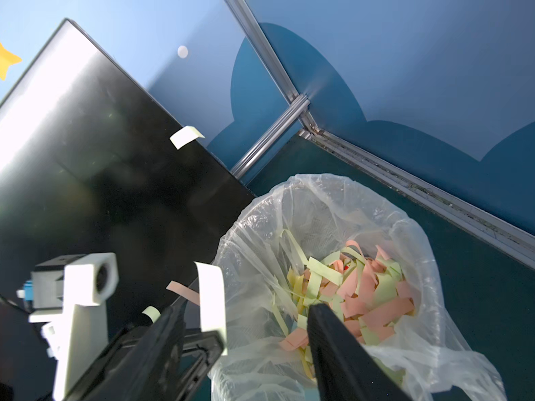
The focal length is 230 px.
whats the distance to the pale pink sticky note @ x=176, y=288 from the gripper fingers
Measure in cm. No need to be exact. Reply in plain English.

Distance from the fingertips to the pale pink sticky note @ x=176, y=288: 37 centimeters.

